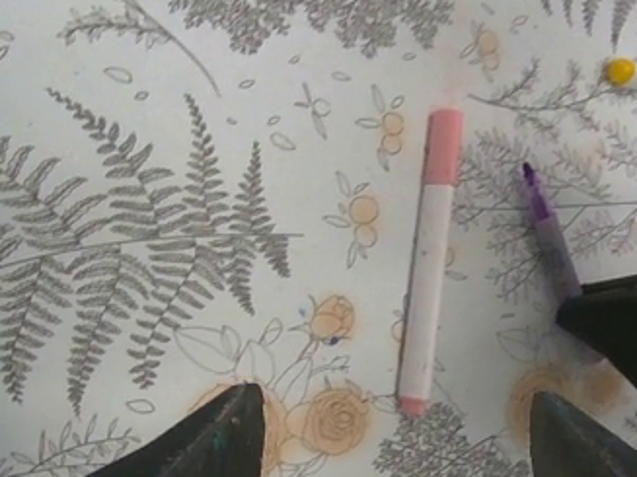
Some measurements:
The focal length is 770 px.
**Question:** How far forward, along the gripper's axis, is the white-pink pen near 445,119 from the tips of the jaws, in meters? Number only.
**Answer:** 0.173

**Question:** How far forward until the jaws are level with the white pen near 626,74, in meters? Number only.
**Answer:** 0.234

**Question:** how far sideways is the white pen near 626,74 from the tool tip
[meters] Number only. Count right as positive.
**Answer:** +0.105

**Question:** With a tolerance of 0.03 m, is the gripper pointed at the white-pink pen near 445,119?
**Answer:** no

